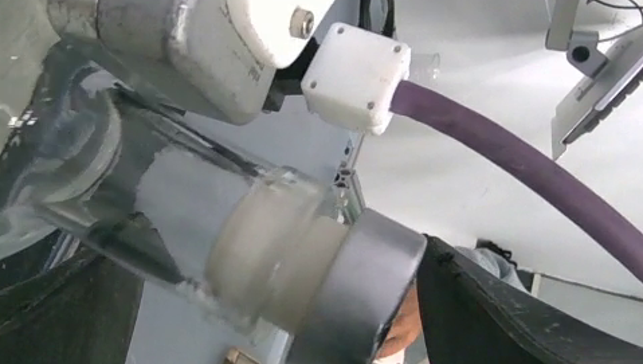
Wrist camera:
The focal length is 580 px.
estimated depth of the spot at pixel (461,192) (meters):
2.0
the spot at pixel (257,98) camera distance (meters):
0.1
point-to-point distance the spot at pixel (591,356)–the spot at pixel (462,210) (meters):
2.1
